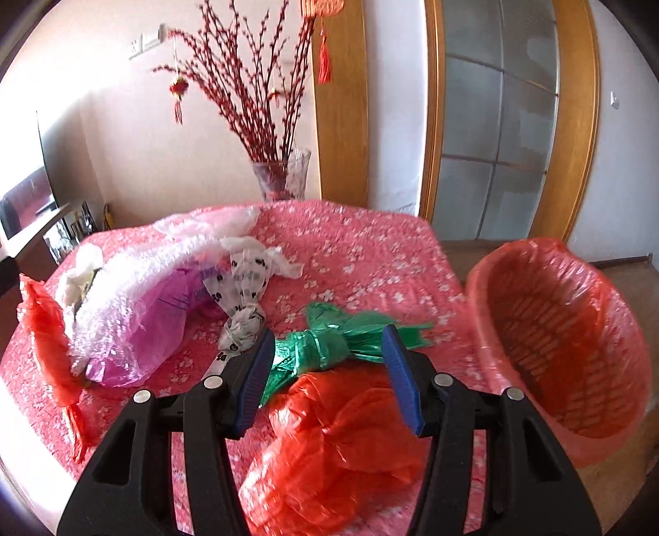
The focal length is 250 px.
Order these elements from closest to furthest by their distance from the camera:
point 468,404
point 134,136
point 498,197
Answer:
point 468,404
point 134,136
point 498,197

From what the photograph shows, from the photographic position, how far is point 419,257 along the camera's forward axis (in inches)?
10.39

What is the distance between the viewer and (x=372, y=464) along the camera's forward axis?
10.5 cm

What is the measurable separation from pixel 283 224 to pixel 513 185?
144.0 cm

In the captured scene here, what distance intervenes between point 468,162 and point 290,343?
1.311 metres

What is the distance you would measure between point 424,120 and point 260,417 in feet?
2.888

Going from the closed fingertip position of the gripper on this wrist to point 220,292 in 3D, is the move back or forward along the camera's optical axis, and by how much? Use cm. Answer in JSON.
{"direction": "forward", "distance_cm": 7.3}

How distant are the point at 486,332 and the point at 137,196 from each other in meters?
1.200

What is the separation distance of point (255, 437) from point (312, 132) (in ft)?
2.651

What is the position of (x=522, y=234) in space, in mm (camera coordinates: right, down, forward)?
(1300, -226, 1329)

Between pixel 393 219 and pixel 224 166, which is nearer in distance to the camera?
pixel 393 219

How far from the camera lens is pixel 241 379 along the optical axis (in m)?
0.076

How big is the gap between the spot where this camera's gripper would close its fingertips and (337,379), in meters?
0.029

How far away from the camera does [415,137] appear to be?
735mm

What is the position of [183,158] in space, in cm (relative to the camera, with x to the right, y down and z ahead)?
(-53.0, -39.8, 75.2)

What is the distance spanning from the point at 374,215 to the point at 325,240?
0.089 meters

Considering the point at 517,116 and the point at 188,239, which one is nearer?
the point at 188,239

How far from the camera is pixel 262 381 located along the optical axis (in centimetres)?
9.0

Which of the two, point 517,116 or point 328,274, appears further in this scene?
point 517,116

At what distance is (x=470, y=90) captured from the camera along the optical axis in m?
0.830

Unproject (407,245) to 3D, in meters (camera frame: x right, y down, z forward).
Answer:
(0.090, -0.026, 0.280)

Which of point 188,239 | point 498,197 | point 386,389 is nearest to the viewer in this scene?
point 386,389

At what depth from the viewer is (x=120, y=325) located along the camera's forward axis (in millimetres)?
139

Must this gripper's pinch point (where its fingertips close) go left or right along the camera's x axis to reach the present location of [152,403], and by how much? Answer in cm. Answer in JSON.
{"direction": "left", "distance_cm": 5.7}

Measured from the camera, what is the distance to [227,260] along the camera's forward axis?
0.756ft

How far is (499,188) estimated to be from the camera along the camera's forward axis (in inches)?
45.01

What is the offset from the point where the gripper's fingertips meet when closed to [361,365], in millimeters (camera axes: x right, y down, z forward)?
(21, 27, 28)
